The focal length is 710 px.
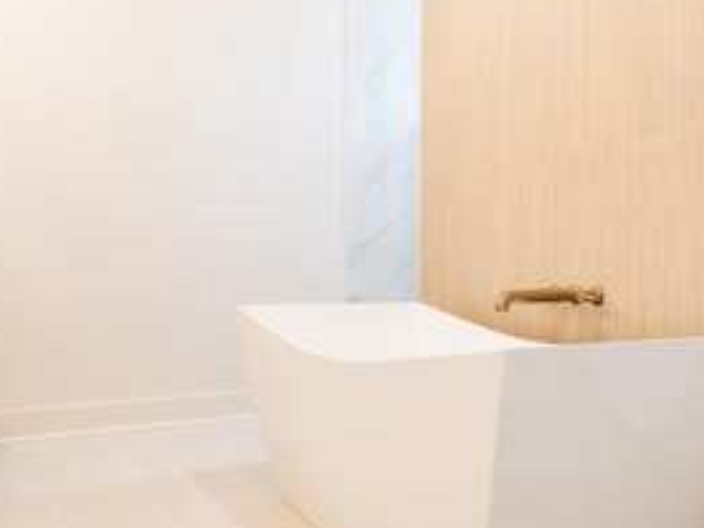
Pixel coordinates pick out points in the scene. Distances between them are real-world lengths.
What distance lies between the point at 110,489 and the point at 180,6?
2.05 m

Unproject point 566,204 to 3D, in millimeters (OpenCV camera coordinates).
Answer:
(636, -178, 2002)

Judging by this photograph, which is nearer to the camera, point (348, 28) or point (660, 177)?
point (660, 177)

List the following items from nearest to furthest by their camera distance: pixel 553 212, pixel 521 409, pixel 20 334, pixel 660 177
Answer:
1. pixel 521 409
2. pixel 660 177
3. pixel 553 212
4. pixel 20 334

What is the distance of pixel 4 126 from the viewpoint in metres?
2.99

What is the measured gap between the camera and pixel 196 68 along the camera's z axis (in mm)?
3249

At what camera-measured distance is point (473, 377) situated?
111 cm

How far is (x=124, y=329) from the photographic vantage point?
3.18 meters

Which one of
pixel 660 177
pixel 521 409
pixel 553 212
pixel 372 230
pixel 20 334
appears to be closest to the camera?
pixel 521 409

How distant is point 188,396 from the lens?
3.26 meters

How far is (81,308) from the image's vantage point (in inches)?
123

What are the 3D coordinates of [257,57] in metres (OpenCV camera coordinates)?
(-0.42, -0.97, 3.35)

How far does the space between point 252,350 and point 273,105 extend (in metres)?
1.66

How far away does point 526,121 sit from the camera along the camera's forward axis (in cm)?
217

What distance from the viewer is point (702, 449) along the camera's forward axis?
127 cm

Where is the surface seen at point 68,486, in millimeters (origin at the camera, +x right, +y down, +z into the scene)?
(-880, 700, 2375)

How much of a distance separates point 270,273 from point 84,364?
0.87 meters

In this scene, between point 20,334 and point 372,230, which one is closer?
point 20,334

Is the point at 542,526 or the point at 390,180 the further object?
the point at 390,180

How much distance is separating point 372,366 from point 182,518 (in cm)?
98

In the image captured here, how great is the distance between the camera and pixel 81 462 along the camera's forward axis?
2.66 meters

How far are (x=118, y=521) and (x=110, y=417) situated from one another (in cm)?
115

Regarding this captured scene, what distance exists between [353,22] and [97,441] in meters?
2.23
